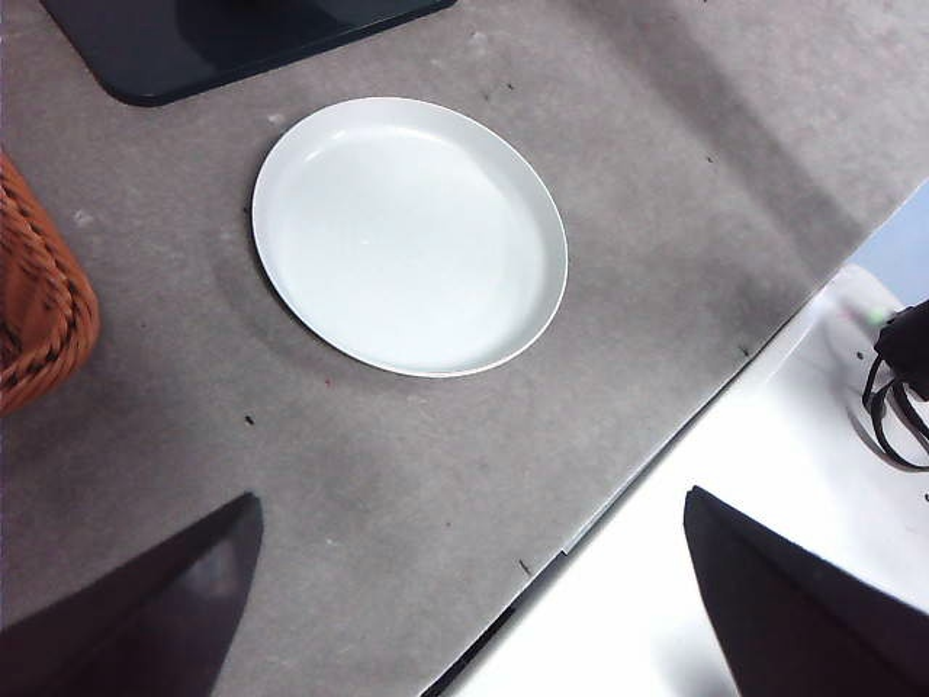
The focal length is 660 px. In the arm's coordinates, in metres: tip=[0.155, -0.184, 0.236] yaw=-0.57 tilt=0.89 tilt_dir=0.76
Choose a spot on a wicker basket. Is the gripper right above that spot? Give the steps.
Wicker basket: at (50, 315)
Going straight down, the gripper lands at: (347, 629)
Error right in the image ≈ -0.133 m
Error up in the image ≈ 0.104 m
Image right, in the arm's axes = (cos(yaw), sin(yaw)) = (cos(-0.57), sin(-0.57)) = (0.842, -0.540)
Image up, in the arm's axes = (-sin(yaw), cos(yaw)) = (0.540, 0.842)
Move = error right · image right + error up · image up = -0.133 · (0.842, -0.540) + 0.104 · (0.540, 0.842) = (-0.056, 0.159) m
Goal = tip + move = (0.155, -0.184) + (-0.056, 0.159) = (0.099, -0.025) m
Length of the move = √((-0.056)² + 0.159²) = 0.169 m
Lined up (within 0.02 m)? 0.169 ≥ 0.02, so no
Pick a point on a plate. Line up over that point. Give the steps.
Plate: at (411, 240)
Going straight down, the gripper lands at: (347, 629)
Error right in the image ≈ 0.016 m
Error up in the image ≈ 0.212 m
Image right, in the arm's axes = (cos(yaw), sin(yaw)) = (cos(-0.57), sin(-0.57)) = (0.842, -0.540)
Image up, in the arm's axes = (-sin(yaw), cos(yaw)) = (0.540, 0.842)
Move = error right · image right + error up · image up = 0.016 · (0.842, -0.540) + 0.212 · (0.540, 0.842) = (0.128, 0.170) m
Goal = tip + move = (0.155, -0.184) + (0.128, 0.170) = (0.283, -0.014) m
Length of the move = √(0.128² + 0.170²) = 0.213 m
Lined up to begin with (within 0.02 m)? 0.213 ≥ 0.02, so no
